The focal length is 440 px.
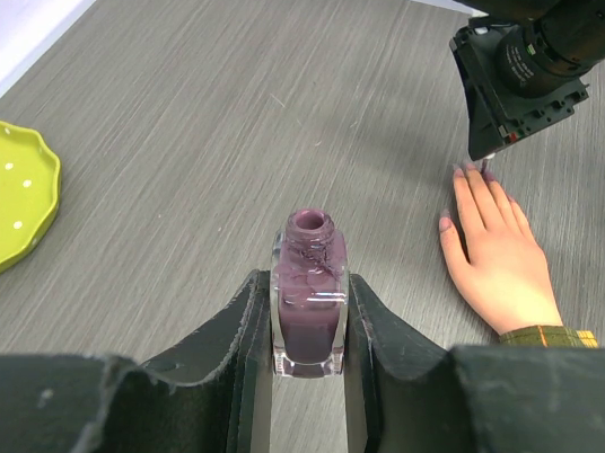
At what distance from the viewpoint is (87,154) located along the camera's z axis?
0.488m

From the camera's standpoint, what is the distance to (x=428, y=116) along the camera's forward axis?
1.627ft

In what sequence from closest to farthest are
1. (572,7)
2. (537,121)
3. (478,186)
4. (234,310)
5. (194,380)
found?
(194,380)
(234,310)
(572,7)
(537,121)
(478,186)

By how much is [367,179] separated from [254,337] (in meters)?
0.379

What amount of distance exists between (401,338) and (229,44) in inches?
21.77

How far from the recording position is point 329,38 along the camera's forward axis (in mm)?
566

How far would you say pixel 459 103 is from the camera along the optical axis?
50.4 cm

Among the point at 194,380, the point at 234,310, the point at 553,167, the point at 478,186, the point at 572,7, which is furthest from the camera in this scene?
the point at 553,167

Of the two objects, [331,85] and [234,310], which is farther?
[331,85]

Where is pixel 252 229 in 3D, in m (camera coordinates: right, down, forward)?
(-0.048, 0.003, 0.435)

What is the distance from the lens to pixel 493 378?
3.2 centimetres

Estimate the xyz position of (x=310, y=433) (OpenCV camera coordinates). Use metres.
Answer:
(0.007, 0.162, 0.344)

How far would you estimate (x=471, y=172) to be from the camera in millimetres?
434

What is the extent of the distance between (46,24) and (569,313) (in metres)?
0.699

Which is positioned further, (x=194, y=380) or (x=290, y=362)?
(x=290, y=362)

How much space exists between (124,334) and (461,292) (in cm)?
29.5

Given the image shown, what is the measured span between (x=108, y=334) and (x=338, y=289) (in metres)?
0.341

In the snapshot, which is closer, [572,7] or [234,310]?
[234,310]

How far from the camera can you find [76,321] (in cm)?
39.7

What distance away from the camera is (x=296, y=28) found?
22.69 inches

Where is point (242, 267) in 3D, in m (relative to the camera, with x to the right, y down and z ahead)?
(-0.056, 0.038, 0.416)

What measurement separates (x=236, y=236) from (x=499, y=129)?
25.1cm

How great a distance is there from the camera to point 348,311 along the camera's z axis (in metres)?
0.108
